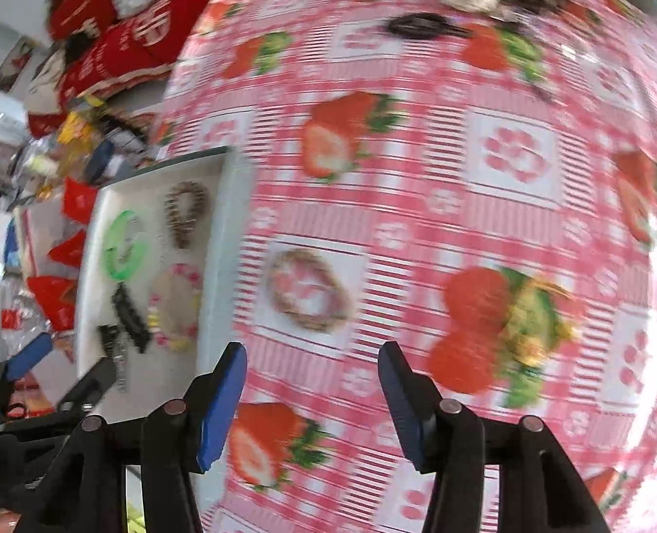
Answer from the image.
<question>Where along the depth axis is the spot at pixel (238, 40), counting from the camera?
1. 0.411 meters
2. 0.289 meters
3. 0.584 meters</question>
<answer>2</answer>
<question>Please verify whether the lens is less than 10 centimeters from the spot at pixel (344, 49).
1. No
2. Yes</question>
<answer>1</answer>
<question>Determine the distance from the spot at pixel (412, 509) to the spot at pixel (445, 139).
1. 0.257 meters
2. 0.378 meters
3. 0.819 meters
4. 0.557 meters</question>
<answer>1</answer>
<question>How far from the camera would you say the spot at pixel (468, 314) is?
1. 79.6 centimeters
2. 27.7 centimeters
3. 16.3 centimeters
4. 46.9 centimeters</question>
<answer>3</answer>
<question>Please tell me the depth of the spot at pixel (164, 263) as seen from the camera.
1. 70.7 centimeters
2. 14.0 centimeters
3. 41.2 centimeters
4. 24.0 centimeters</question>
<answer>4</answer>
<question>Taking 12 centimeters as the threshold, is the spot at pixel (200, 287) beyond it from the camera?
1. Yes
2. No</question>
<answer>1</answer>
